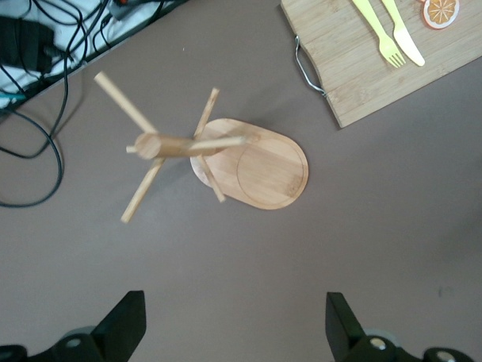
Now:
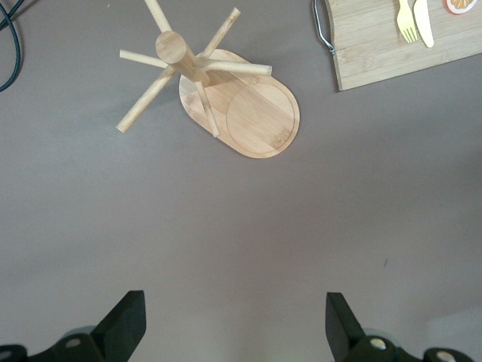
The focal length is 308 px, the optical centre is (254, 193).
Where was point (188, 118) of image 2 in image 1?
[204, 185]
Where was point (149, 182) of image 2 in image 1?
[180, 250]
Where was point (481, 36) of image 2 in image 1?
[475, 41]
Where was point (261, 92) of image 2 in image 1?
[265, 147]
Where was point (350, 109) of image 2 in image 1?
[356, 143]
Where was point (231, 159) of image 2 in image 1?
[250, 215]
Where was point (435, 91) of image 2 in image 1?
[442, 105]
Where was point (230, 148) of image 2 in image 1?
[248, 205]
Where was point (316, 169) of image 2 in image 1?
[337, 208]
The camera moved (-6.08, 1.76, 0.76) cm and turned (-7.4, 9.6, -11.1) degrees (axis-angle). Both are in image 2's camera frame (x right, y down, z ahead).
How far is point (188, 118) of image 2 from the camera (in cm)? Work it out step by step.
Same point in image 1: (204, 185)
Lens distortion: small
Without the rotation = (204, 185) rotated by (7.4, -9.6, 11.1) degrees = (155, 129)
Disparity in x = 155 - 188 = -33 px
Pixels from centre = 155 - 254 = -99 px
Depth = (focal length · move right - pixels from centre · move ahead) / disparity = (308 · (-6.08) - (-99) · 0.76) / (-33) = (-1872.64 - (-75.24)) / (-33) = -1797.4 / (-33) = 54.5 cm
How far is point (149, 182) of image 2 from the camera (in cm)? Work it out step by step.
Same point in image 1: (180, 250)
Lens distortion: small
Without the rotation = (180, 250) rotated by (7.4, -9.6, 11.1) degrees = (118, 191)
Disparity in x = 118 - 149 = -31 px
Pixels from centre = 118 - 254 = -136 px
Depth = (focal length · move right - pixels from centre · move ahead) / disparity = (308 · (-6.08) - (-136) · 0.76) / (-31) = (-1872.64 - (-103.36)) / (-31) = -1769.28 / (-31) = 57.1 cm
